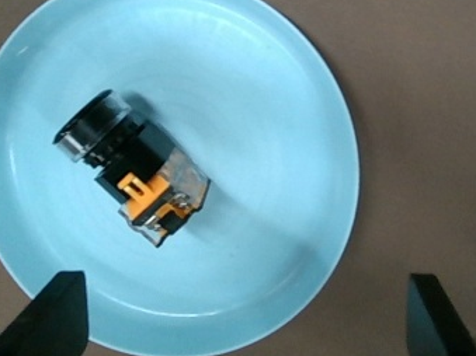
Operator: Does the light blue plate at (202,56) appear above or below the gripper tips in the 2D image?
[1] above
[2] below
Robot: 1
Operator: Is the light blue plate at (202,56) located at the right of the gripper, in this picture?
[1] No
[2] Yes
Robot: 1
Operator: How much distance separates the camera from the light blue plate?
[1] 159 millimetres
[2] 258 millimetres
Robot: 2
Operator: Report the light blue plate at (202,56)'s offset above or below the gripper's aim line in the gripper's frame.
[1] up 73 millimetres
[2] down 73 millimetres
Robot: 1
